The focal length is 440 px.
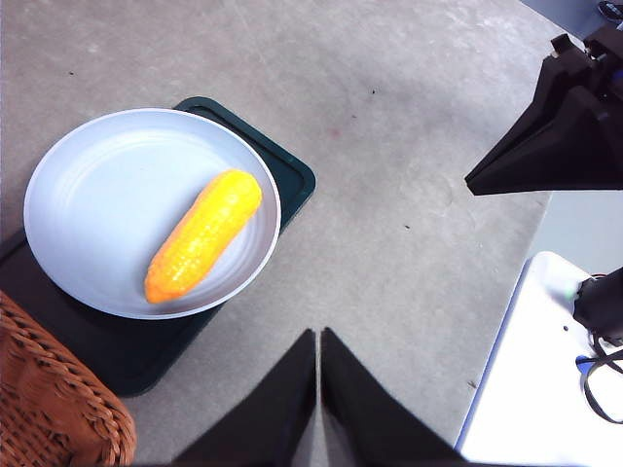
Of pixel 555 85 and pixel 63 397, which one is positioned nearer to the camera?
pixel 555 85

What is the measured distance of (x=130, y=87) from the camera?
467 mm

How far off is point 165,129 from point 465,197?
334mm

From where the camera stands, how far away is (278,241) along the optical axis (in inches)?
16.72

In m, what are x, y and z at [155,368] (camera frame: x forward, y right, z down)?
(0.339, -0.125, 0.102)

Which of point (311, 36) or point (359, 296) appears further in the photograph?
point (311, 36)

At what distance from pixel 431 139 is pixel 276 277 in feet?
0.898

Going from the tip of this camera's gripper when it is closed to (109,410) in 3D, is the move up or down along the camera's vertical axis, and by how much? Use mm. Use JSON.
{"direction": "down", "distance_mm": 76}

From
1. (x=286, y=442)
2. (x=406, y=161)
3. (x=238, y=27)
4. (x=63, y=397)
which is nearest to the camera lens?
(x=286, y=442)

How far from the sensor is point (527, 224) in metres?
0.517

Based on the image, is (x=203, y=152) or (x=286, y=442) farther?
(x=203, y=152)

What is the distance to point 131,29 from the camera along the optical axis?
50.4 cm

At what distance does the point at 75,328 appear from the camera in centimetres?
34.1

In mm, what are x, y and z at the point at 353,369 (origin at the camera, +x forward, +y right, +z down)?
(95, 7, 29)

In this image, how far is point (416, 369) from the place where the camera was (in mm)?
399

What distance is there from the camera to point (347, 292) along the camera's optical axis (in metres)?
0.418

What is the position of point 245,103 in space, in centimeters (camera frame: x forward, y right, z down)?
(49.6, -8.2, -14.7)

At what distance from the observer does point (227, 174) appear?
39.5 centimetres

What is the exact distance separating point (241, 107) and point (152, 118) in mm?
106

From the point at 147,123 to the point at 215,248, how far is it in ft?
0.493

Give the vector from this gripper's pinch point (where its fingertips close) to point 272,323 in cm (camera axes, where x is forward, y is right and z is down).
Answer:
(26.1, -4.2, 4.8)

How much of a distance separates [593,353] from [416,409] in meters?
0.208

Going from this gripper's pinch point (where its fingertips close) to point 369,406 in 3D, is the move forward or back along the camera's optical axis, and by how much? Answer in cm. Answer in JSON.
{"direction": "back", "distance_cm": 4.3}

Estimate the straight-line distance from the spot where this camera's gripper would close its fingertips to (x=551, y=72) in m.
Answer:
0.203

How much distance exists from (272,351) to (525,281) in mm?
283

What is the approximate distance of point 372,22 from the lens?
2.043 ft

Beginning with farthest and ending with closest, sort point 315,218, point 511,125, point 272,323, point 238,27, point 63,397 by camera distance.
1. point 511,125
2. point 238,27
3. point 315,218
4. point 272,323
5. point 63,397
